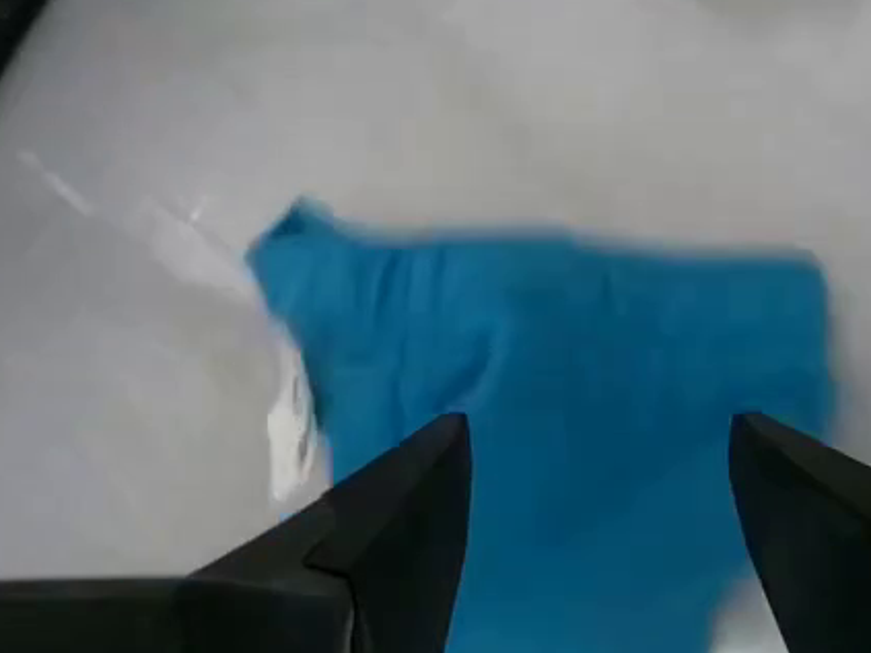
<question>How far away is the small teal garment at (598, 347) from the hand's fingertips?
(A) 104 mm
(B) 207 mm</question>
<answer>A</answer>
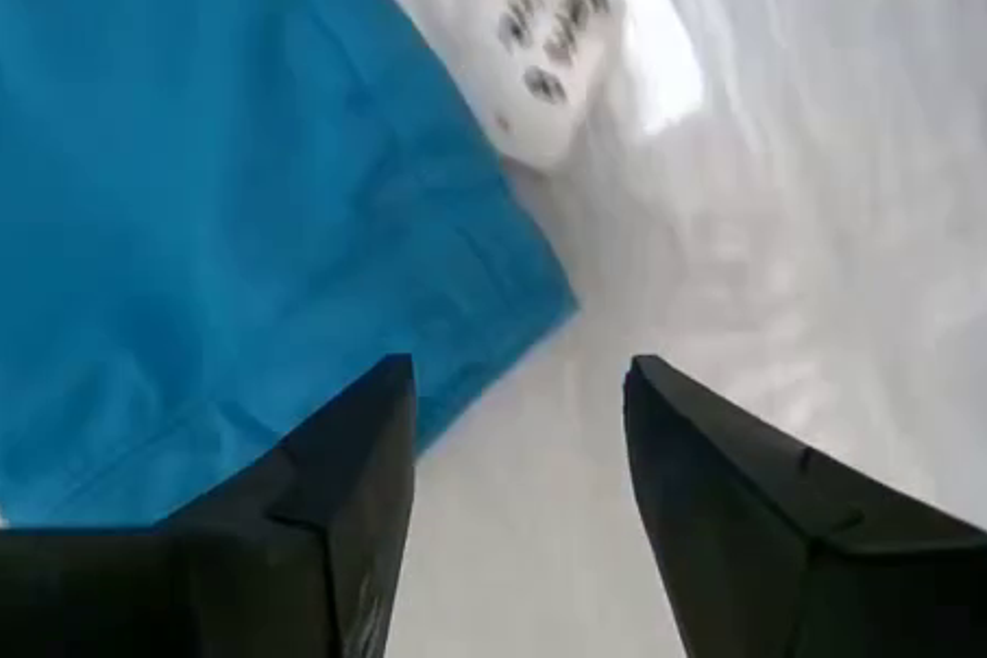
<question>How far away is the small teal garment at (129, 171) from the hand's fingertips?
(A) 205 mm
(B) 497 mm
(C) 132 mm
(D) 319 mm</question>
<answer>C</answer>
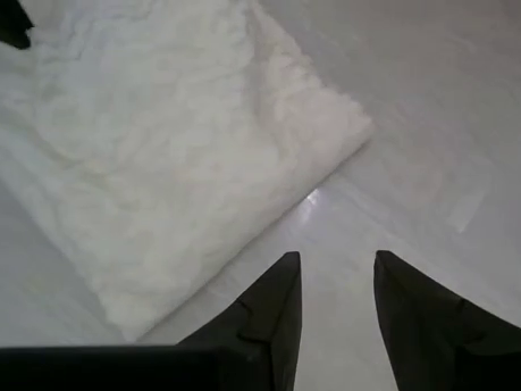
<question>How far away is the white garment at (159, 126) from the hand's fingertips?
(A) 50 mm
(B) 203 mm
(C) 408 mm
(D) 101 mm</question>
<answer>B</answer>
